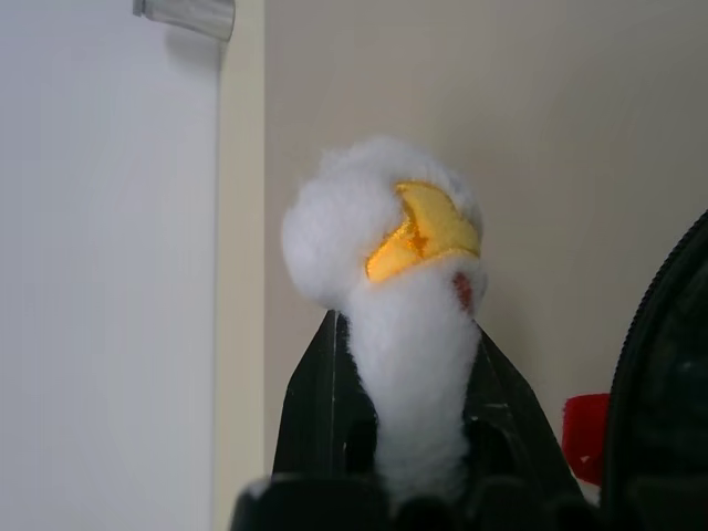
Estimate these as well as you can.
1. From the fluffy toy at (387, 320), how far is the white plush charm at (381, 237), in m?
0.013m
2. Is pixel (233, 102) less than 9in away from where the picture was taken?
nope
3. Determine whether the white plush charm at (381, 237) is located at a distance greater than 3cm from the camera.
yep
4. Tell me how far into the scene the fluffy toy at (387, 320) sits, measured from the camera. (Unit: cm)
6.1cm
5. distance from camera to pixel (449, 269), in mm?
64mm
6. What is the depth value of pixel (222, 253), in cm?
56.6cm
